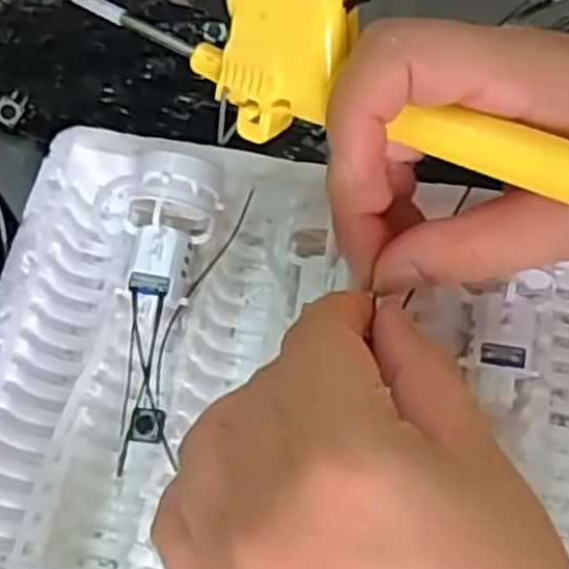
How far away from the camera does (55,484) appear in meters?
0.304

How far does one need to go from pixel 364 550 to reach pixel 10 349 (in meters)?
0.175

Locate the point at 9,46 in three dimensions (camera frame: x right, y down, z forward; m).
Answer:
(-0.128, -0.111, 0.381)

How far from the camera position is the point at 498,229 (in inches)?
9.75

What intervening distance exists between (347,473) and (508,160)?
0.327 feet

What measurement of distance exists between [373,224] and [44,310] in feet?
0.493

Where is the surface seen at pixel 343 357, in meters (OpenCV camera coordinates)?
(0.015, 0.019, 0.215)

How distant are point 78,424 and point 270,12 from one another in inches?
6.41

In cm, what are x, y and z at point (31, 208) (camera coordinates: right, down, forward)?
(-10.0, -3.0, 32.3)

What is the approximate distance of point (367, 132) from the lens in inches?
8.93

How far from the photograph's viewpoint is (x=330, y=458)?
19.1 centimetres

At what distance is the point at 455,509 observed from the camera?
0.629 feet

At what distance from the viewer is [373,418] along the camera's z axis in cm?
19.9

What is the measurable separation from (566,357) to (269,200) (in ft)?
0.454

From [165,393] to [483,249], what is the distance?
0.426ft

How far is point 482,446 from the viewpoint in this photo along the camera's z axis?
0.223 metres

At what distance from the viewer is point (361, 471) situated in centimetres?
18.8

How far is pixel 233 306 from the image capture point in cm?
34.7
